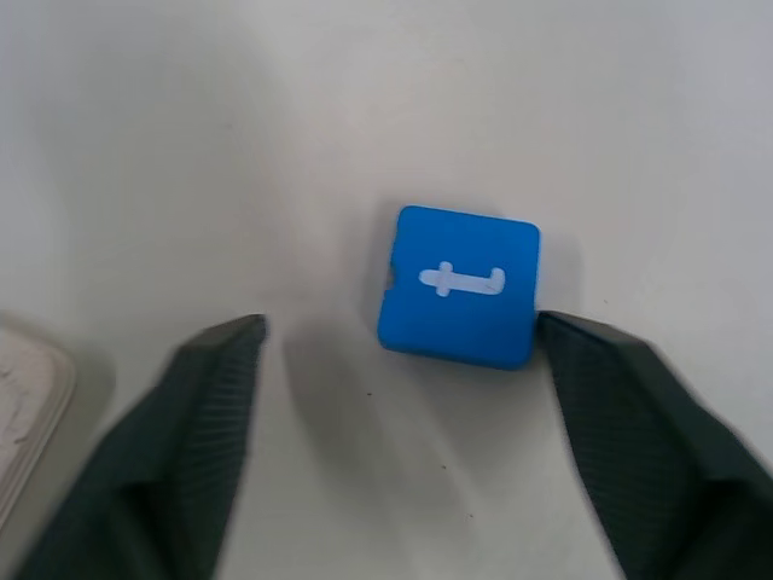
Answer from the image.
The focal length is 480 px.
(1) Camera distance of the wooden tray located at (x=24, y=392) (centimeters)? A rough figure will do.
Solution: 10 cm
(2) Before I do anything, I need to know how wide the blue letter block located at (x=459, y=286) is. In centimeters, please. A rough figure will do.
Solution: 3 cm
